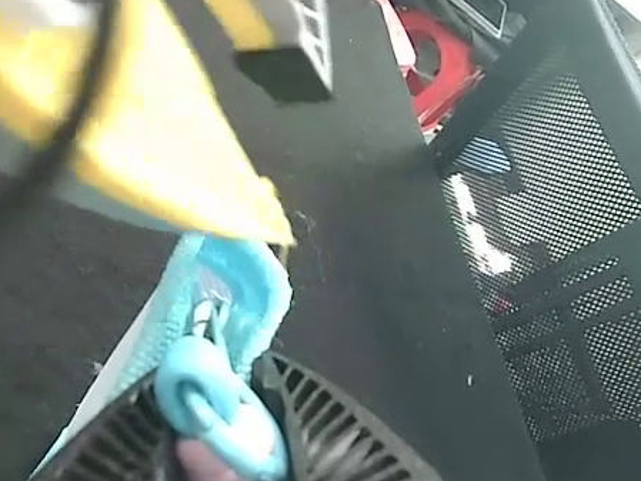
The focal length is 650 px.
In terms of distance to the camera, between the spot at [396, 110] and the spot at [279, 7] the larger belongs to the spot at [396, 110].
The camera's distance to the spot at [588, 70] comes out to 56 cm.
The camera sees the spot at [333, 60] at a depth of 53 cm.
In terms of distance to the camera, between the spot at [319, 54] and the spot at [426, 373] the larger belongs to the spot at [426, 373].
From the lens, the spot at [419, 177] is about 53 cm away.
